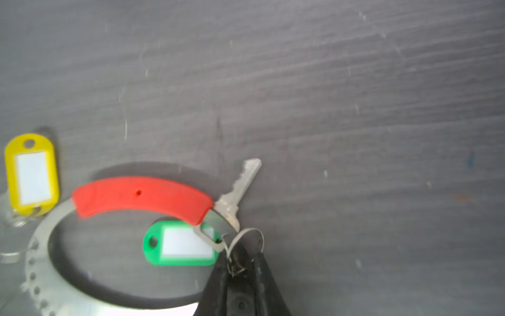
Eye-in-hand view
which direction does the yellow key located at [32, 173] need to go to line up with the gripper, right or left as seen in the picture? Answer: right
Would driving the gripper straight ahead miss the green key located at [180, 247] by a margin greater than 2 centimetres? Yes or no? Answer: yes
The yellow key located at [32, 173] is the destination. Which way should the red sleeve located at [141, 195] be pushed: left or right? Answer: left
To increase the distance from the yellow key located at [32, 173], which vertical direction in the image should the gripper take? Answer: down
